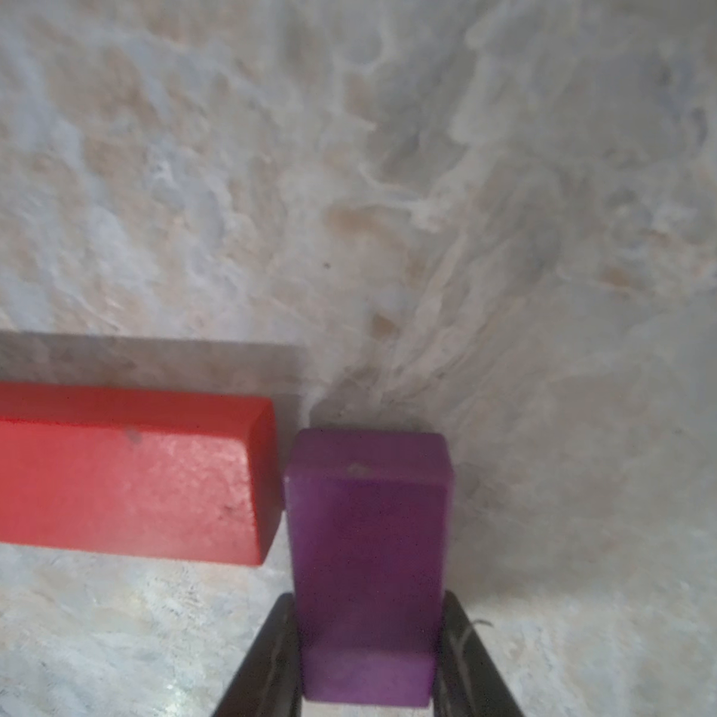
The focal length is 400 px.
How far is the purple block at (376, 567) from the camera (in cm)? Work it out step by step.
Physical size ~ 2.8 cm
Edge pixels: (293, 564), (442, 571)
Size in pixels = sqrt((442 - 293)**2 + (571 - 564)**2) = 149 px
Distance from the camera = focal length * physical size / size in pixels = 400 * 2.8 / 149 = 7.5 cm
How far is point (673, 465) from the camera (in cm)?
8.2
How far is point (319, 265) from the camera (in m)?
0.074
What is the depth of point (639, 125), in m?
0.062
